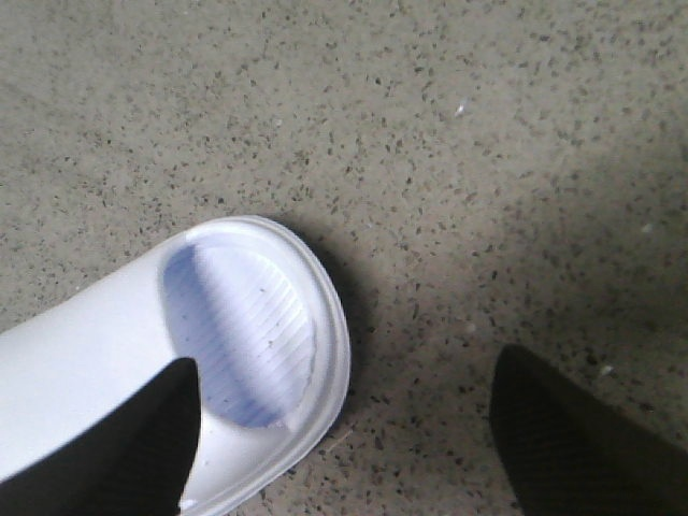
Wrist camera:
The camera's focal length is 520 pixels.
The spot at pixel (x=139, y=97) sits 27.5 cm from the camera.
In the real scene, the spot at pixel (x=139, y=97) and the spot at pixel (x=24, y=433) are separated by 17.5 cm, point to point.
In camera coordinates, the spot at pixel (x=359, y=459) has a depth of 17.1 cm.
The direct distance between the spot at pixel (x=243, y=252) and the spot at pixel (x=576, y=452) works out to 13.2 cm.
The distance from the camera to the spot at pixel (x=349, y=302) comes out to 18.8 cm.
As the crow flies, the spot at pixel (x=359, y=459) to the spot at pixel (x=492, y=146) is 11.3 cm.
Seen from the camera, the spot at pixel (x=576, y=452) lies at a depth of 8.1 cm.
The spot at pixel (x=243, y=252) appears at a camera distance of 18.8 cm.
